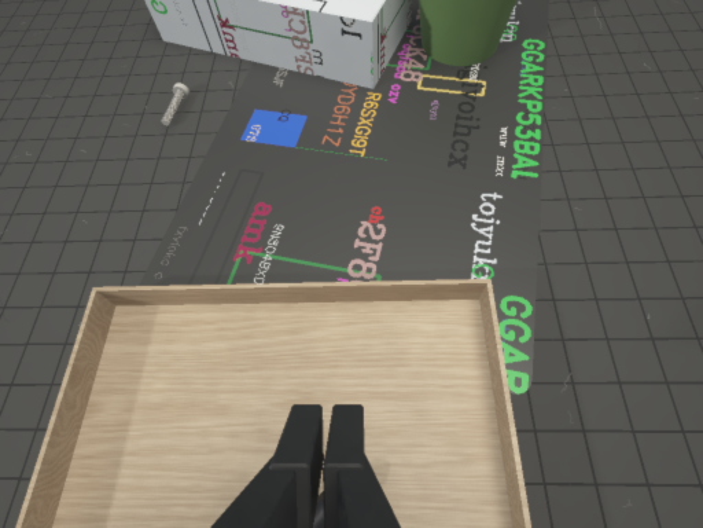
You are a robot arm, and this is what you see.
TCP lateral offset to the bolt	Left 129 millimeters.
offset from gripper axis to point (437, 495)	Right 43 millimeters; down 63 millimeters.
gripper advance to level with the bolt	216 millimeters.
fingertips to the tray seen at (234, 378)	118 millimeters.
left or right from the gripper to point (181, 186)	Left.
